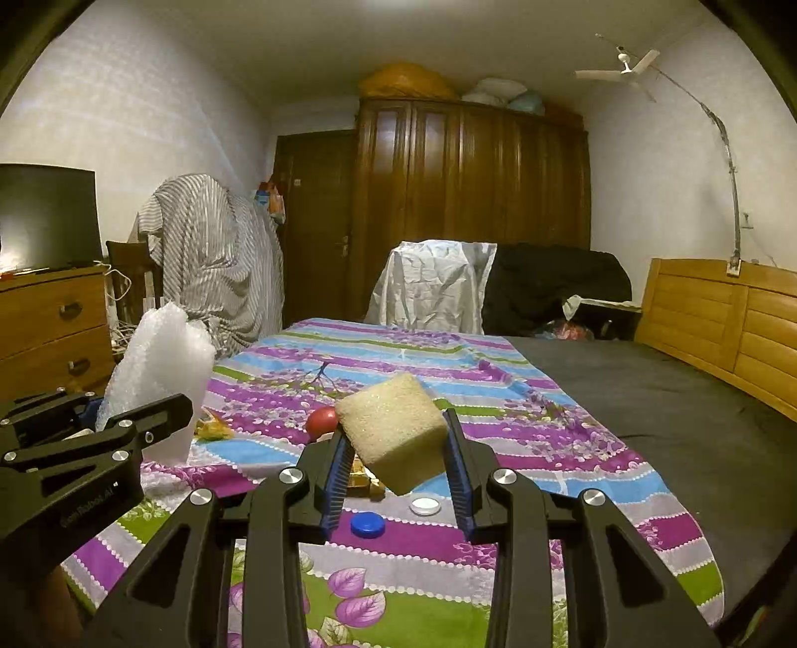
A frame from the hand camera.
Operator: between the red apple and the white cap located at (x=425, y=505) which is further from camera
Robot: the red apple
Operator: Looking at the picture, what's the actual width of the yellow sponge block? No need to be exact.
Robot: 0.03 metres
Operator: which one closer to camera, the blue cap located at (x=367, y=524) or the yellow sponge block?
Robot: the yellow sponge block
